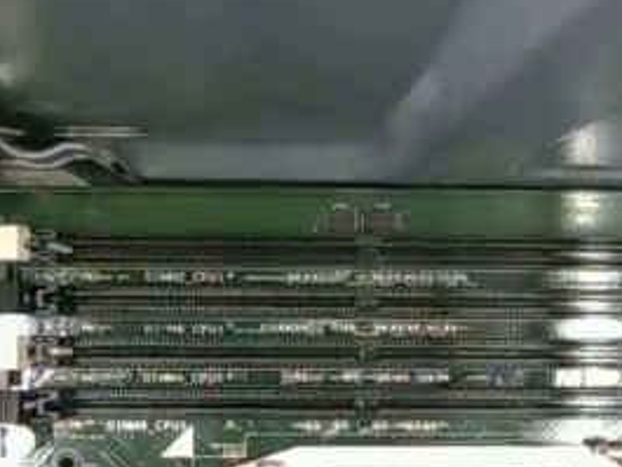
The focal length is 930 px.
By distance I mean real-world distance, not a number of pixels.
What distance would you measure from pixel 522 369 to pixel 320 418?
0.141 feet

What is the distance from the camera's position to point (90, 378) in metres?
0.185

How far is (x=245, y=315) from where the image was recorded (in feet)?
0.623

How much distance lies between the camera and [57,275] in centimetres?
18.3

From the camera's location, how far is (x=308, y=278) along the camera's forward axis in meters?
0.192

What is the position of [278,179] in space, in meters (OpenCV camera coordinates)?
(-0.007, -0.010, 0.192)

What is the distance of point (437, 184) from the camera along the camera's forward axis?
18.9cm

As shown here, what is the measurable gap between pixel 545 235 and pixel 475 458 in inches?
1.90

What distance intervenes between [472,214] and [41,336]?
90 mm

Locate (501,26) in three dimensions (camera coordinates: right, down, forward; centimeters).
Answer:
(2.0, -2.1, 10.4)

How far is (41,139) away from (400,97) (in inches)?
2.62

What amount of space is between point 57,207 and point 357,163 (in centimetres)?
6.1

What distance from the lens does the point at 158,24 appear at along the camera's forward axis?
106 millimetres

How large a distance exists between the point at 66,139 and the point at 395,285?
0.234 ft

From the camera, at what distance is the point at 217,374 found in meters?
0.188

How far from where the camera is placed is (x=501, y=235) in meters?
0.196

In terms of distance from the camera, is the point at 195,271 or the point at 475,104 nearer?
the point at 475,104

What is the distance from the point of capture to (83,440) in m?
0.185

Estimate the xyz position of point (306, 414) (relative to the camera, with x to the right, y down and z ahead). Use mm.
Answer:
(-1, 37, 189)
